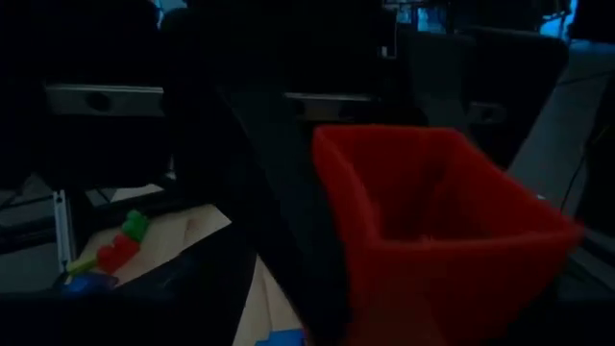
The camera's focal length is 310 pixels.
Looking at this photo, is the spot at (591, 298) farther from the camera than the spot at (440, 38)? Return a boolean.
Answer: false
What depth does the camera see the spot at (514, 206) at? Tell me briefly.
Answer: Roughly 2 inches.
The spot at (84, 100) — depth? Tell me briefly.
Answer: About 4 inches from the camera.
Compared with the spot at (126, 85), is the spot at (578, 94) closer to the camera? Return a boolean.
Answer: false
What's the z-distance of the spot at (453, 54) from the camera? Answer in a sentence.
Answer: The camera is 4 inches from the spot at (453, 54).
